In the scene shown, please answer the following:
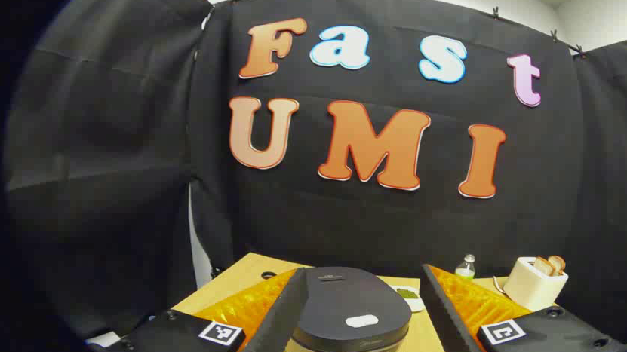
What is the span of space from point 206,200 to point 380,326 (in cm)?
105.4

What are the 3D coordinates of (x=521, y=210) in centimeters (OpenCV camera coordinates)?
(84.0, 17.8, 70.8)

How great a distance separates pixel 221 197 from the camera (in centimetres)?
114.7

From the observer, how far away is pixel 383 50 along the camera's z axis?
0.800 m

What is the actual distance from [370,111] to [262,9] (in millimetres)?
829

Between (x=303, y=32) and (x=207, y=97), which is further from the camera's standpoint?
(x=207, y=97)

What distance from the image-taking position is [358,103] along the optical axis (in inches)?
32.82

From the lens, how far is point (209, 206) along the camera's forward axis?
1.137 m

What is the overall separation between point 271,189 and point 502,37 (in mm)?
1297

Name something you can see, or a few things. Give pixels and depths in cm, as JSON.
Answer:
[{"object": "dark rice cooker", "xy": [345, 326], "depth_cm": 29.5}]

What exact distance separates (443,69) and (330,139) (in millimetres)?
546

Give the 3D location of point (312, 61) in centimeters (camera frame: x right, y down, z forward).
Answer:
(-2.1, -52.0, 87.2)

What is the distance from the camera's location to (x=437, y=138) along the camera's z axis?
779 mm

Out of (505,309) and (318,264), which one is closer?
(505,309)

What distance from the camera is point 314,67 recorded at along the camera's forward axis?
2.863 ft

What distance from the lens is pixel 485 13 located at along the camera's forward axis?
655 millimetres

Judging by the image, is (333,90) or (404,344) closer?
(404,344)

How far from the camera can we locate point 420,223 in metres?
0.826
